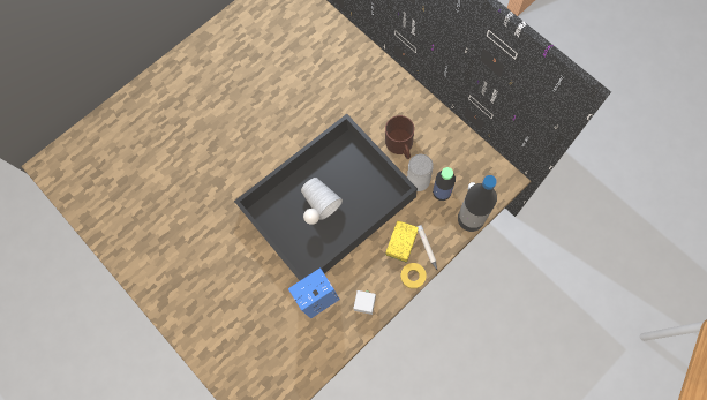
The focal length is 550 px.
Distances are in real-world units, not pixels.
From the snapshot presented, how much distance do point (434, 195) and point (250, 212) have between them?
0.522 meters

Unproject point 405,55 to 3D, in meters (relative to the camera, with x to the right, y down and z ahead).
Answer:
(0.180, -0.497, 1.916)

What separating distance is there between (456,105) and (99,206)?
1158mm

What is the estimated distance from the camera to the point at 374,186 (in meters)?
1.581

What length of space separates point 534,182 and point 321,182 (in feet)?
2.468

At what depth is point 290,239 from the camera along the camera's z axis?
5.073ft

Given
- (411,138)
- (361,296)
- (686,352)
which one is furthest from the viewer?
(686,352)

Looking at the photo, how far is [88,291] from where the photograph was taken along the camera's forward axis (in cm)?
216.5

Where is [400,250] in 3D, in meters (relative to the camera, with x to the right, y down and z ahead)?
(0.128, 0.136, 1.479)

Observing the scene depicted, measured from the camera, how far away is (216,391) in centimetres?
143.1

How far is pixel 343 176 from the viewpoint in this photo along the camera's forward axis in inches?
62.83

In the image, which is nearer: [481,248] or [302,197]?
[302,197]

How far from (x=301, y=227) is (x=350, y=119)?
33.5 centimetres

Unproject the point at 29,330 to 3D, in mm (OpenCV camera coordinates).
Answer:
(-1224, 494, 2130)

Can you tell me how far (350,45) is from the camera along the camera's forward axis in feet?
5.698

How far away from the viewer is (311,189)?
1.510 meters

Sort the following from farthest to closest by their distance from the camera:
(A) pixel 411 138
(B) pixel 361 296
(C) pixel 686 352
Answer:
1. (C) pixel 686 352
2. (A) pixel 411 138
3. (B) pixel 361 296

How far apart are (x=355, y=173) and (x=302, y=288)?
41.4 cm

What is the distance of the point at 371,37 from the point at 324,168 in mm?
669

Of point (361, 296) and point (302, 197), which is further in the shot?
point (302, 197)

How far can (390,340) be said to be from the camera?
2034 millimetres

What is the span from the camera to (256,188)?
1.523 m
